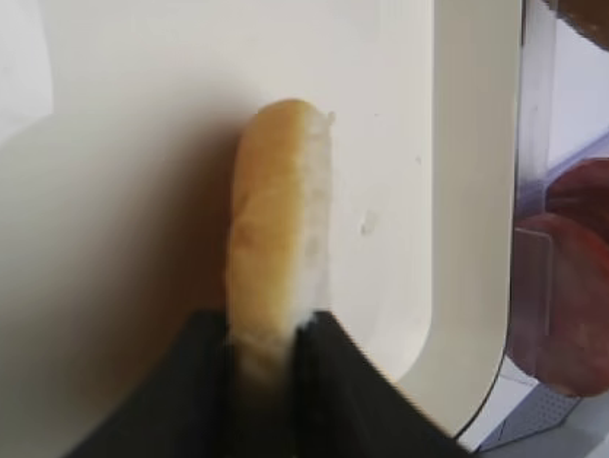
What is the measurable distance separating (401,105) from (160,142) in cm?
9.0

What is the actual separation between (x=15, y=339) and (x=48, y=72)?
0.165 ft

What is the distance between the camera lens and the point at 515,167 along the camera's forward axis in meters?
0.226

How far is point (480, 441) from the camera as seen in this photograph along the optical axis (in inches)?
12.79

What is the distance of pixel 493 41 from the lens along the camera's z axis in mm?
213

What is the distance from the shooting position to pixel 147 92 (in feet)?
0.468

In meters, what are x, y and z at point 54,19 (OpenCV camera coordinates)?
(-0.045, -0.037, 0.124)

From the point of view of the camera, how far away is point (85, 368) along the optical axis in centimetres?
14.7

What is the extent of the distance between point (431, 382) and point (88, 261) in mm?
148

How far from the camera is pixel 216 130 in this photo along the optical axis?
15.9 cm

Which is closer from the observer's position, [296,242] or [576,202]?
[296,242]

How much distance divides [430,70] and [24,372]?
0.148 meters

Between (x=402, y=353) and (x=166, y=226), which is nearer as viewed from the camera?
(x=166, y=226)

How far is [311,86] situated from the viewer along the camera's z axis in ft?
0.593

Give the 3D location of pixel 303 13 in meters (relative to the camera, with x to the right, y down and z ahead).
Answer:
(0.000, -0.052, 0.172)

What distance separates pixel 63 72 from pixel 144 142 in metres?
0.023

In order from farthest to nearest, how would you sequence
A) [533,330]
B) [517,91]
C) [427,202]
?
[533,330] > [427,202] > [517,91]

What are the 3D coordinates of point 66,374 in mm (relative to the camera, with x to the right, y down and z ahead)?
(-48, 29, 144)

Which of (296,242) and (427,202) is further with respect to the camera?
(427,202)

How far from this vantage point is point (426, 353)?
0.847ft

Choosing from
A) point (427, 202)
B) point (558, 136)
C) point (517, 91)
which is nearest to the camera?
point (517, 91)

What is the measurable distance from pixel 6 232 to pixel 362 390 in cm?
7.4

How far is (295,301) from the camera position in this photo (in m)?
0.109
